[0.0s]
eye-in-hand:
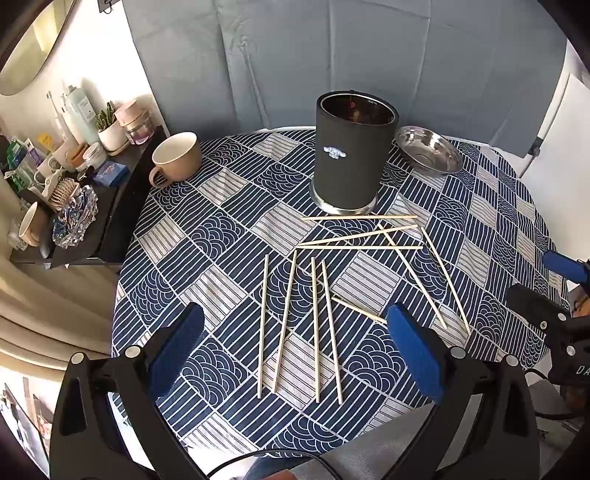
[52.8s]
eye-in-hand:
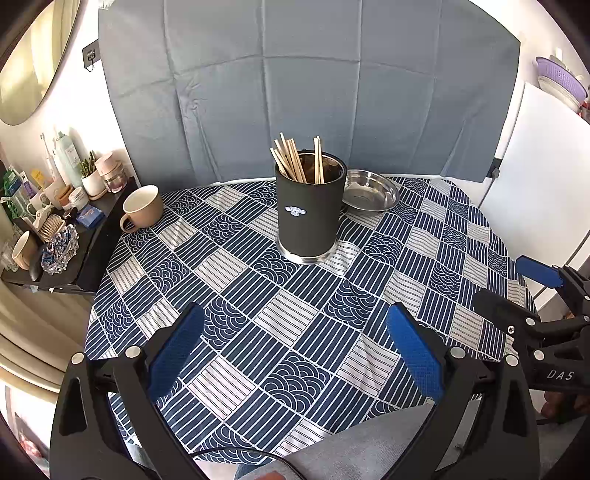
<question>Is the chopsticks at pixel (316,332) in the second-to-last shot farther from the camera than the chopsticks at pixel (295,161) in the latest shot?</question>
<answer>no</answer>
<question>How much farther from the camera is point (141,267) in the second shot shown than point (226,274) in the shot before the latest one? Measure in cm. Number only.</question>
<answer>7.8</answer>
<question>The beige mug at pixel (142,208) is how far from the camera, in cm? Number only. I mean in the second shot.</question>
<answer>40.9</answer>
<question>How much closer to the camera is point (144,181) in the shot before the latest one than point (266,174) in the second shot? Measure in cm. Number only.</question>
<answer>18.8</answer>
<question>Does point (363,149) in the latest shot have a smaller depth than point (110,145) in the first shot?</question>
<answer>no</answer>
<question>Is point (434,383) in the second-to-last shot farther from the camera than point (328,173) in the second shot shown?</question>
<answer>no</answer>
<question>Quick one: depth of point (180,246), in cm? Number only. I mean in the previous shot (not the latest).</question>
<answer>33.3</answer>
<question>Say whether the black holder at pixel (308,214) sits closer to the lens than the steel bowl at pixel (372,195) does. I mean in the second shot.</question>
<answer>yes</answer>
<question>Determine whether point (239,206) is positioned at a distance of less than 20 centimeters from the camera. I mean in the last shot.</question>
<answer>no</answer>
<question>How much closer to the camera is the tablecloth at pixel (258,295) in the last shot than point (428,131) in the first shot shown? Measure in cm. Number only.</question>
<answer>6.6</answer>
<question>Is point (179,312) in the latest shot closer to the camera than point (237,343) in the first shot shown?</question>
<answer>no</answer>
